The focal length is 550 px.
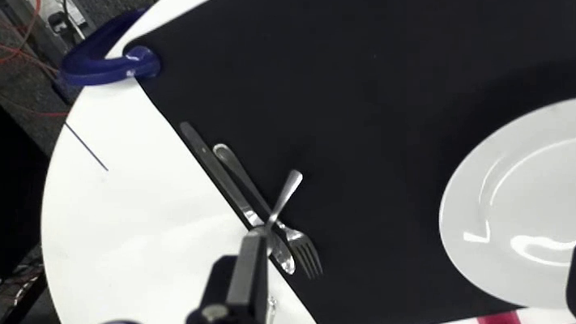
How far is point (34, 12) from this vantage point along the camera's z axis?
1.420 m

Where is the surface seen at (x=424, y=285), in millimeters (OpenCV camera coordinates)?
(151, 136, 600)

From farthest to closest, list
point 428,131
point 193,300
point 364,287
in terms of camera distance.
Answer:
point 193,300, point 364,287, point 428,131

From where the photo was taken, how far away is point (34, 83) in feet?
5.024

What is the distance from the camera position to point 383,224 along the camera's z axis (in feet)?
1.852

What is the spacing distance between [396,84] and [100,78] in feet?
0.857

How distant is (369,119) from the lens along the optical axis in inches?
19.76

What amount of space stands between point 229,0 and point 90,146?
0.763ft

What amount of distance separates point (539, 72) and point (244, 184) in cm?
29.3

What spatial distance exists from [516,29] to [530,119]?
7.4 cm

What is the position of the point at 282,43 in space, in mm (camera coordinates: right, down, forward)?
(-4, -101, 481)

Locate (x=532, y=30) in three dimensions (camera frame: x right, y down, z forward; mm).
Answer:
(191, -103, 432)

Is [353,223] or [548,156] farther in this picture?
[353,223]

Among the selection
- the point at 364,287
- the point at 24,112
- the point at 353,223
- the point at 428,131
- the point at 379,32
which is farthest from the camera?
the point at 24,112

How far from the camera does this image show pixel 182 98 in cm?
53.3

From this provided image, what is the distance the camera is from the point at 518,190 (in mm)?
503

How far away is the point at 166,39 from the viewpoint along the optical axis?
50.4cm

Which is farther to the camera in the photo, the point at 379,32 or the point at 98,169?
the point at 98,169

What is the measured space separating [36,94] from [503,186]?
4.543ft

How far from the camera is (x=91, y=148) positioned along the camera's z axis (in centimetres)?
59.3

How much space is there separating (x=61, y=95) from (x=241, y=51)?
1.198 meters

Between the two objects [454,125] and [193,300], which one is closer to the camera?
[454,125]

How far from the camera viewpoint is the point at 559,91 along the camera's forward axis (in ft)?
1.487
